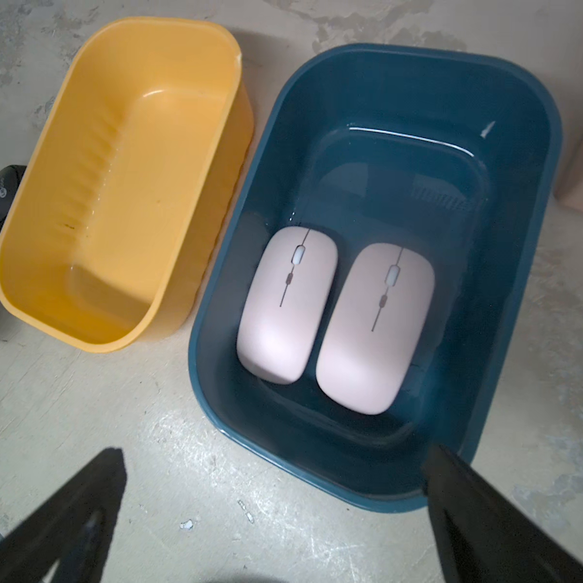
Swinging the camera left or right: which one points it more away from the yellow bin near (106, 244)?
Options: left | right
right

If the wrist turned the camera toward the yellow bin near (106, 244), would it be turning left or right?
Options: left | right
left

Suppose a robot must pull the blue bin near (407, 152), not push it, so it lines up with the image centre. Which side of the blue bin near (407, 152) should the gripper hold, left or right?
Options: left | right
left

